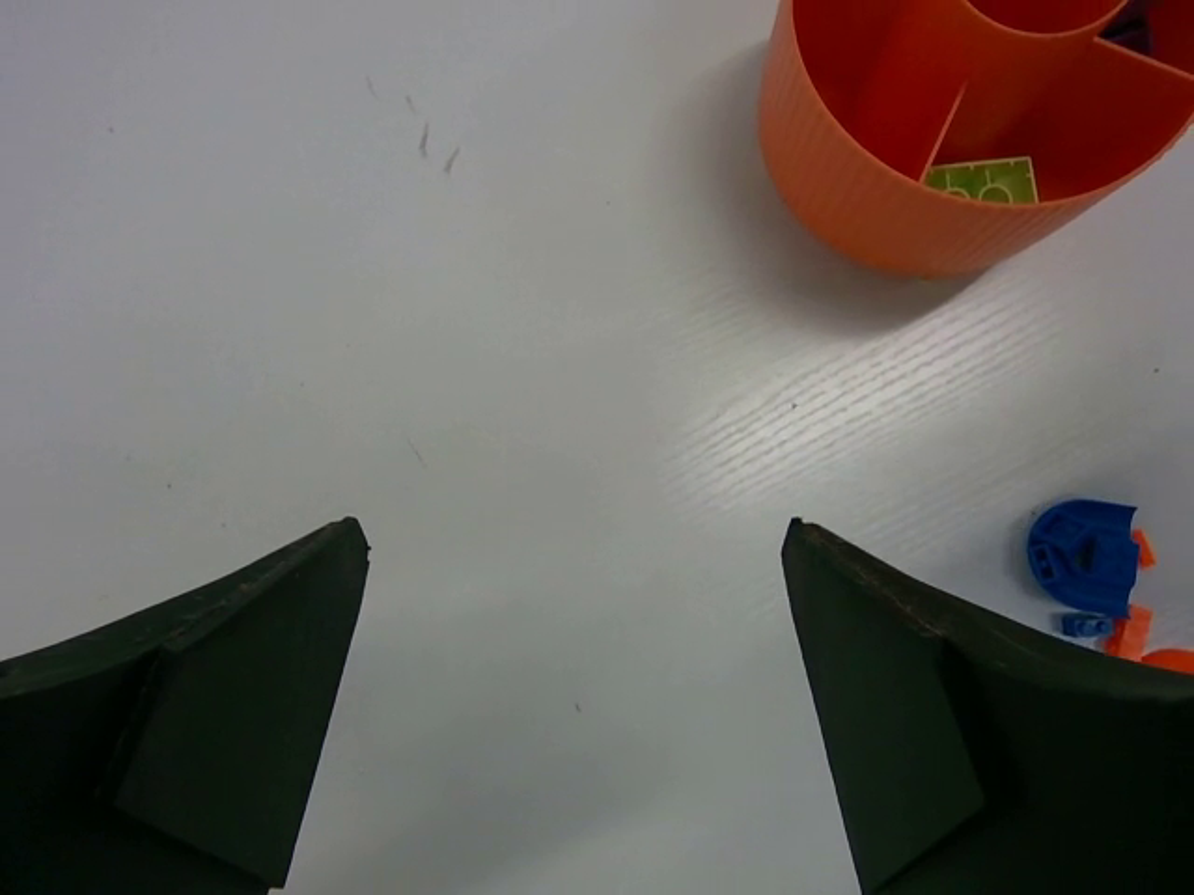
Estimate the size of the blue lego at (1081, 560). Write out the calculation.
Actual size ≈ 4.7 cm
Edges: (1074, 606), (1092, 500)
Size in pixels = √((1092 − 1074)² + (606 − 500)²) = 108 px
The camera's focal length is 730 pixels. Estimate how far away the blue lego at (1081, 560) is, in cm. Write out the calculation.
Distance from the camera = focal length × actual size / size in pixels = 730 × 4.7 / 108 = 31.8 cm
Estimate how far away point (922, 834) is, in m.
0.087
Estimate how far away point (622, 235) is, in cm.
34.2
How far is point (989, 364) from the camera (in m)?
0.328
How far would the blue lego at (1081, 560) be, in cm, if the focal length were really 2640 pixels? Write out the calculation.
Distance from the camera = focal length × actual size / size in pixels = 2640 × 4.7 / 108 = 114.9 cm
